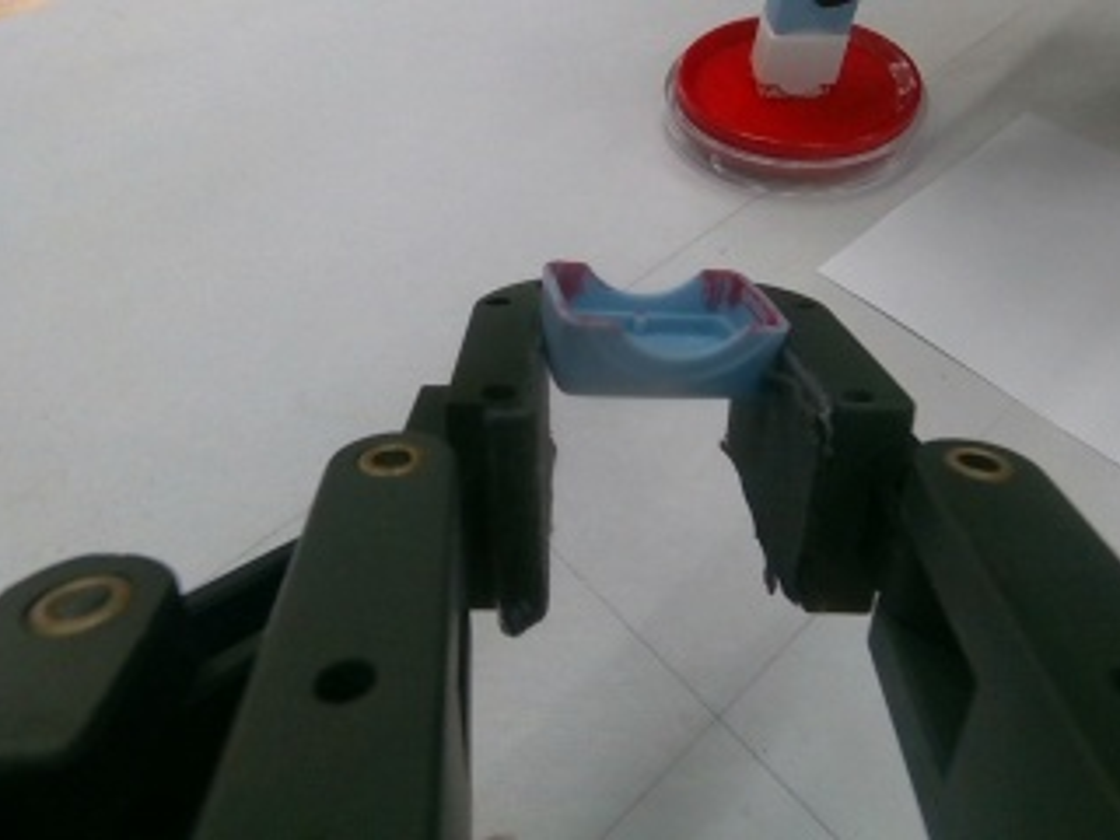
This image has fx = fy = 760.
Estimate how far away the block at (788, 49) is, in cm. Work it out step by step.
Physical size ≈ 2.6 cm
Edges: (754, 49), (845, 49)
Size in pixels = 845 - 754 = 91 px
Distance = focal length * physical size / size in pixels = 760 * 2.6 / 91 = 21.7 cm
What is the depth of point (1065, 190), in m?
0.223
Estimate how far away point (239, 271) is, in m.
0.218
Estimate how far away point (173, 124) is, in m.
0.263
